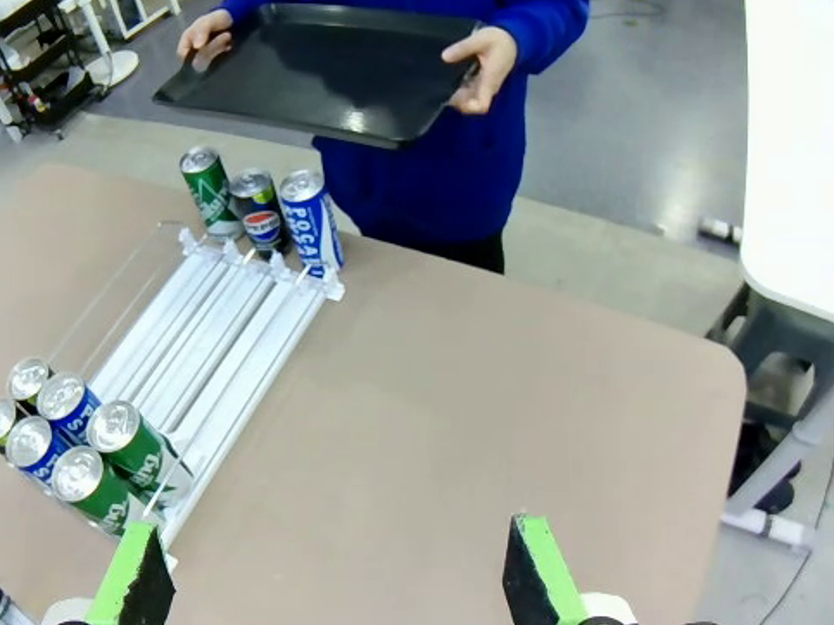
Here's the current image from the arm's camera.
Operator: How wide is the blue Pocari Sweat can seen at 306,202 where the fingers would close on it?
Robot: 4.9 cm.
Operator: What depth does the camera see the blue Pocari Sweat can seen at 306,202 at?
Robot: 67.2 cm.
